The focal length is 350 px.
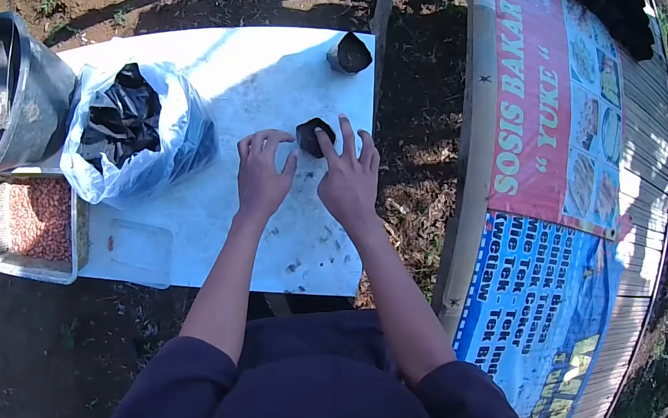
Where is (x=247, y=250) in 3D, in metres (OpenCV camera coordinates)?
(-0.110, 0.052, 0.438)

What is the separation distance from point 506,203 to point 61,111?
2.742ft

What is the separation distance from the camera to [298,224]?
0.618 meters

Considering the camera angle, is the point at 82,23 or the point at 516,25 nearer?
the point at 516,25

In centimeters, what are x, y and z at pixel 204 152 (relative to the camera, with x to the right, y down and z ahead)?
(-20.5, -9.5, 53.2)

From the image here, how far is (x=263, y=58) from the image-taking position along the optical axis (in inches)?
22.75

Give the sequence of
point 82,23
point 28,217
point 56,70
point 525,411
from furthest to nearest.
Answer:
point 82,23 > point 525,411 > point 28,217 > point 56,70

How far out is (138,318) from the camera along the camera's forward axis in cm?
123.8

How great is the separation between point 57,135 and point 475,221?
0.785 m

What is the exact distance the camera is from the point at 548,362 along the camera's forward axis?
67.1 cm

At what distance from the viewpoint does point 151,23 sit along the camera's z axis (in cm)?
111.7

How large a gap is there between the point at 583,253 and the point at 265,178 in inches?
27.85

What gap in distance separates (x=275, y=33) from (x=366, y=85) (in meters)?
0.189

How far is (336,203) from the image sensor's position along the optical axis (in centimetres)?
48.8

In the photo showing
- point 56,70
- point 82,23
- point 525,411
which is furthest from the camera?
point 82,23

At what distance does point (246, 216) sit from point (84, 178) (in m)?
0.245

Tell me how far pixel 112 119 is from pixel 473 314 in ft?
2.310

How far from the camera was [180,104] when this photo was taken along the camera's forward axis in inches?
15.85

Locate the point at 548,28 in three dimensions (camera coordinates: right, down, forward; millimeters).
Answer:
(480, -410, 593)

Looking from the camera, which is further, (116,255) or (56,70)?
(116,255)

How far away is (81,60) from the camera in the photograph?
23.38 inches

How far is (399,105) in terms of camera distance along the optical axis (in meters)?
1.283

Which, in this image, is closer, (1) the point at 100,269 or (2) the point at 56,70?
(2) the point at 56,70
